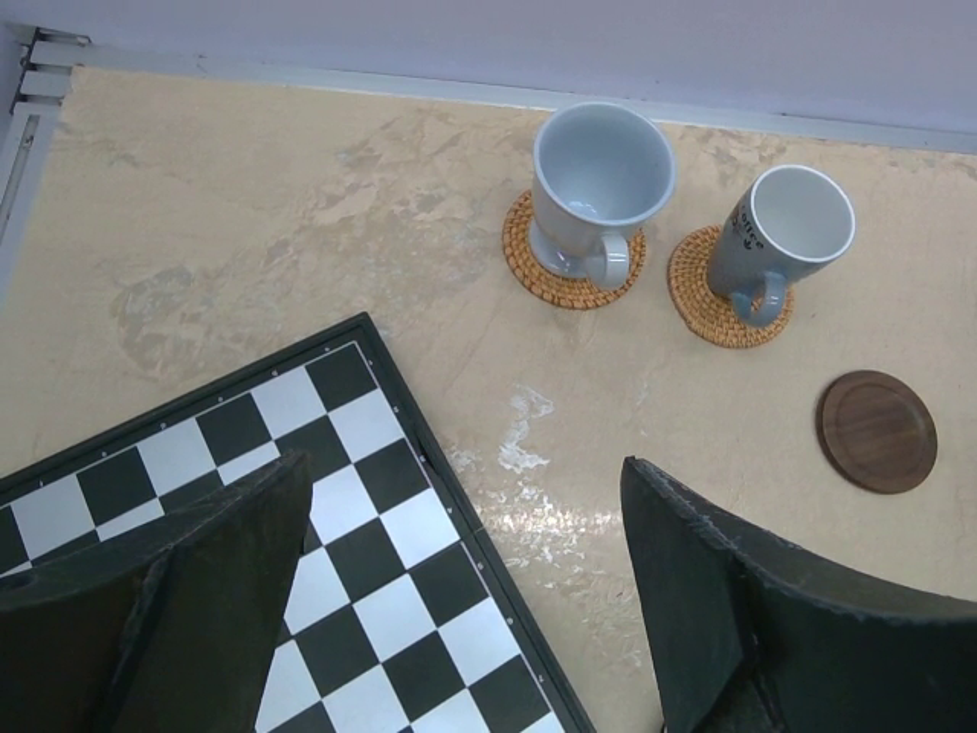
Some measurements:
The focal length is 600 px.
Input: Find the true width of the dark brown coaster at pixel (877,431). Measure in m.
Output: 0.09 m.
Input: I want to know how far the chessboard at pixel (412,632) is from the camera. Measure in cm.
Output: 34 cm.
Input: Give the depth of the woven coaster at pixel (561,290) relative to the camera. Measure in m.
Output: 0.43 m.
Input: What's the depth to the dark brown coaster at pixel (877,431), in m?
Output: 0.42 m.
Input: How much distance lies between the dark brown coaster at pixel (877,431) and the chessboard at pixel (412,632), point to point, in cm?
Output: 35 cm.
